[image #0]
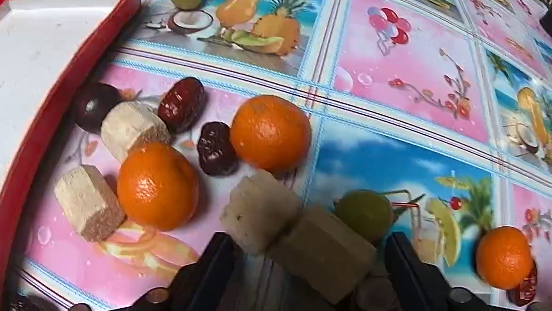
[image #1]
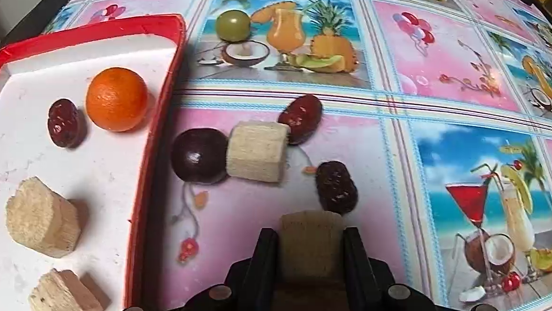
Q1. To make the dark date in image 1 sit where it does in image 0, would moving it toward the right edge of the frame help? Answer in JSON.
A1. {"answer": "no"}

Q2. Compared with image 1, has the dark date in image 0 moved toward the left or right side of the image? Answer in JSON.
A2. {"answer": "left"}

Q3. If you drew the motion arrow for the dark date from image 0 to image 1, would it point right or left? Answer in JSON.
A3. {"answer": "right"}

